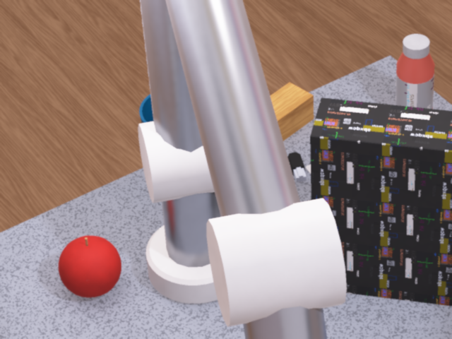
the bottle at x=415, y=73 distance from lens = 193 centimeters.
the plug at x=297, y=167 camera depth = 192 centimeters.
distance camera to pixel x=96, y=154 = 339 centimeters.
